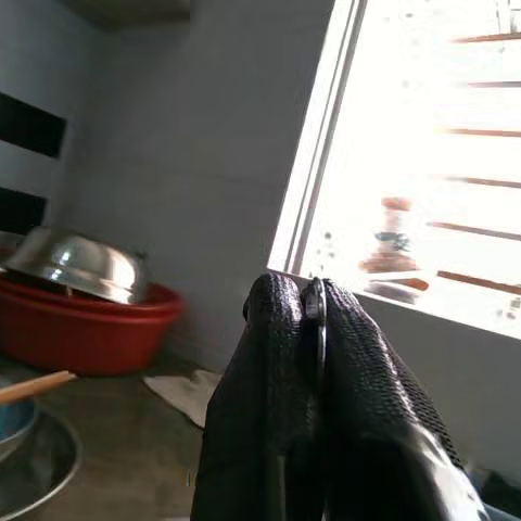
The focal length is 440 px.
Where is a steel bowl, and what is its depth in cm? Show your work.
Pixel: (65, 257)
Edges: (21, 244), (148, 283)
Span in the image = √((148 − 21)² + (283 − 244)²) = 133 px
Actual span ≈ 17.8 cm
Depth = focal length × actual span ÷ span in the image = 440 × 17.8 ÷ 133 = 58.9 cm
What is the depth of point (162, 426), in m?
0.487
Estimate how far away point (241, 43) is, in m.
0.815
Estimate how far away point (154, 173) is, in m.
0.867
